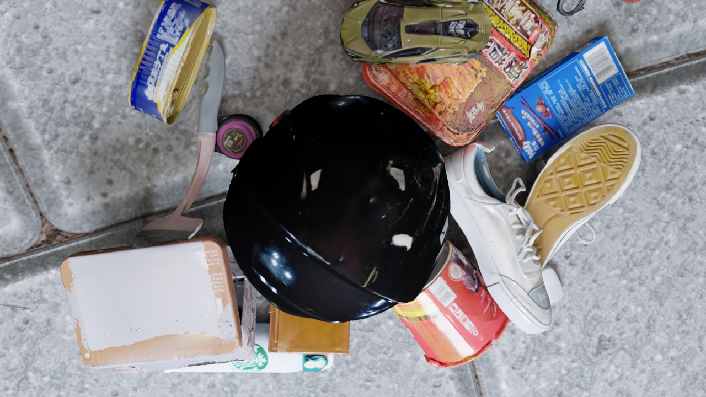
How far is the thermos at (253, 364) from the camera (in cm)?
68.9
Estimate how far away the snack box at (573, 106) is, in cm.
64.2
